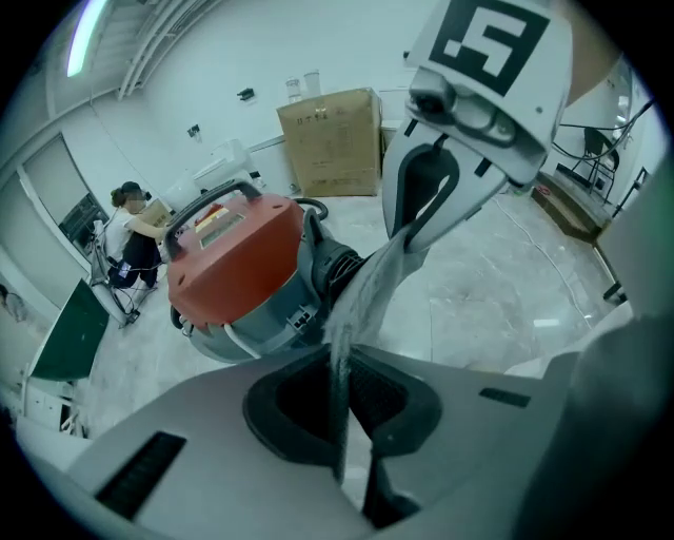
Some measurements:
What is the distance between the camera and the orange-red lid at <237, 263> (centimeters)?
12.7 cm
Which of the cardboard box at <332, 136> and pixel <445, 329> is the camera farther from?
the cardboard box at <332, 136>
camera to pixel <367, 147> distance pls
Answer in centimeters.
79.4 cm
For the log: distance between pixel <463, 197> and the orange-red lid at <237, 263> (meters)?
0.183 m
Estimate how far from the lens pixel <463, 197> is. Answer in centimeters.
8.6 cm
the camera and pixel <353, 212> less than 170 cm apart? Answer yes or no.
yes
